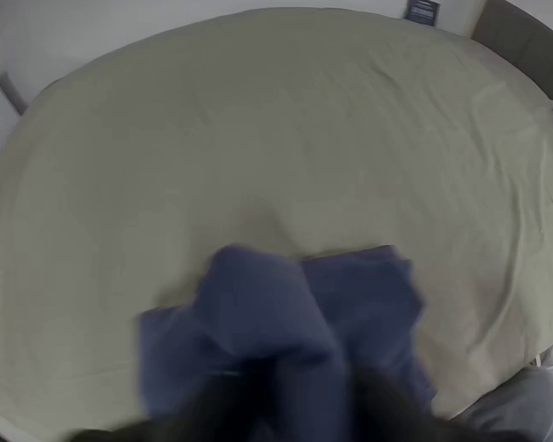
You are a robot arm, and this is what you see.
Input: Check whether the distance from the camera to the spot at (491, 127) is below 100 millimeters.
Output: no
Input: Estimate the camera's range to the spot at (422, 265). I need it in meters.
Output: 0.201 meters or so.
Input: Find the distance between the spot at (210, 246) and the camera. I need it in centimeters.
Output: The spot at (210, 246) sits about 21.0 centimeters away.
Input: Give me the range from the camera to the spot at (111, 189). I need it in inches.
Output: 9.9 inches.
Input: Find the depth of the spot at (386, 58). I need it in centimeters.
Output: I'd estimate 38.9 centimeters.
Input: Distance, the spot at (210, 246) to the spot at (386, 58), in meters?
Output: It's about 0.486 meters.
